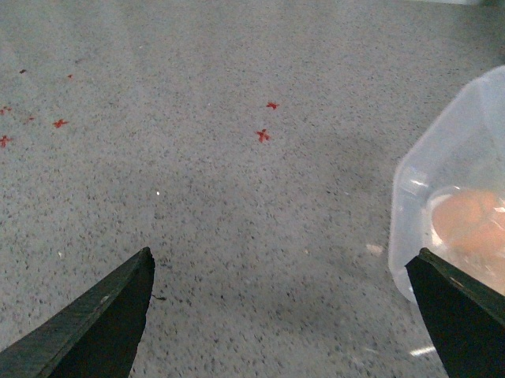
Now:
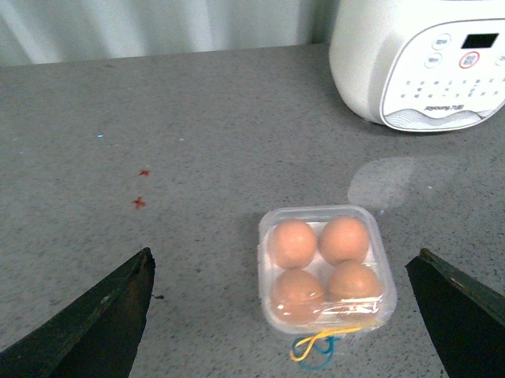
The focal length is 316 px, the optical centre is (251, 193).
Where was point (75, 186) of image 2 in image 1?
[196, 102]
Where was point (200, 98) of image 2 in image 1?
[343, 41]
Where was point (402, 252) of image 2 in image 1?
out of view
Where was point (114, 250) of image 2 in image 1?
[231, 177]
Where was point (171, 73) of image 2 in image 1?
[311, 12]
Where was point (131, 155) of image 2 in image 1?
[259, 84]
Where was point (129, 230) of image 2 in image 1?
[250, 159]
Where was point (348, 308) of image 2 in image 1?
out of view
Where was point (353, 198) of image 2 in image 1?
out of view
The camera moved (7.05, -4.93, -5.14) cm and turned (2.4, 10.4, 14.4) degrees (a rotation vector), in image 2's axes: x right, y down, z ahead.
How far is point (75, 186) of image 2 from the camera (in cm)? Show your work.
Same point in image 1: (196, 102)
Lens distortion: small
Without the rotation = (196, 102) rotated by (-2.4, -10.4, -14.4) degrees = (115, 136)
Shift in y = 136 - 186 = -50 px
Pixels from centre = 136 - 193 = -57 px
Depth = (focal length * move down - pixels from centre * move ahead) / shift = (316 * (-4.93) - (-57) * (-5.14)) / (-50) = (-1557.88 - 292.98) / (-50) = -1850.86 / (-50) = 37.0 cm
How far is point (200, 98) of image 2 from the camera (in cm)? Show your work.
Same point in image 1: (343, 41)
Lens distortion: small
Without the rotation = (343, 41) rotated by (-2.4, -10.4, -14.4) degrees = (246, 50)
Shift in y = 50 - 98 = -48 px
Pixels from centre = 50 - 193 = -143 px
Depth = (focal length * move down - pixels from centre * move ahead) / shift = (316 * (-4.93) - (-143) * (-5.14)) / (-48) = (-1557.88 - 735.02) / (-48) = -2292.9 / (-48) = 47.8 cm
